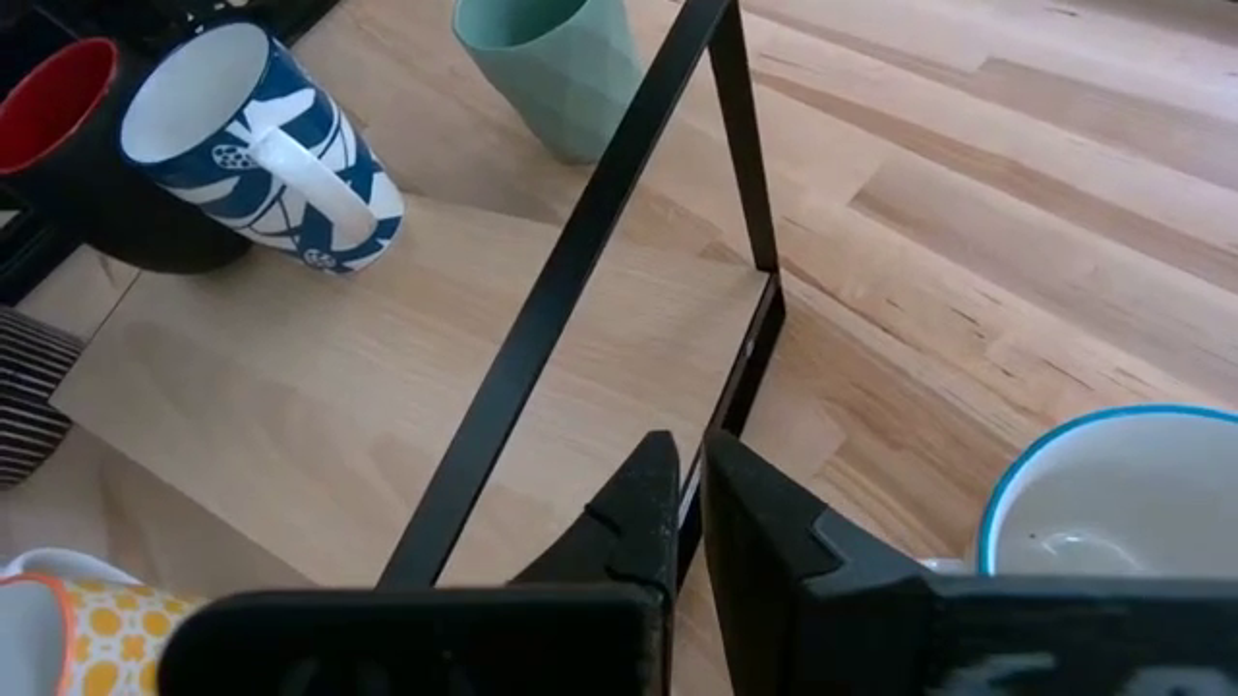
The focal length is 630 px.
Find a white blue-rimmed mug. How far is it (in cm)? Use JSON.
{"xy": [238, 136], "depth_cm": 25.5}
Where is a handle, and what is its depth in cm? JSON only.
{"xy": [281, 155], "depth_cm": 26.9}
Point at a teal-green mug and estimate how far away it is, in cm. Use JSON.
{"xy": [552, 47], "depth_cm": 30.3}
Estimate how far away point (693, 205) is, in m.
0.350
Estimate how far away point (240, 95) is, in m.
0.265
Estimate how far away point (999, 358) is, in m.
0.267
